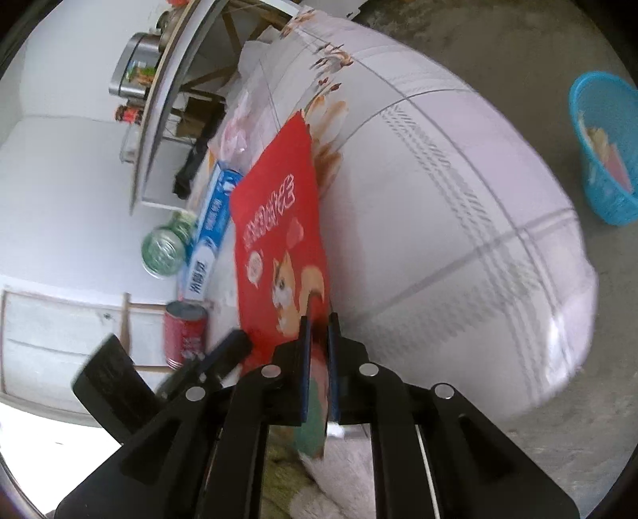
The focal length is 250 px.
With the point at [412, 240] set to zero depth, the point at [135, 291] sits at 121cm.
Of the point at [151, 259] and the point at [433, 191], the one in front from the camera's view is the point at [433, 191].
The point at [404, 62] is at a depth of 12cm.
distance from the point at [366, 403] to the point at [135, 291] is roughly 174cm
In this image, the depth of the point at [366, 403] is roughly 7cm.
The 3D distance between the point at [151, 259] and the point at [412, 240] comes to 33cm.
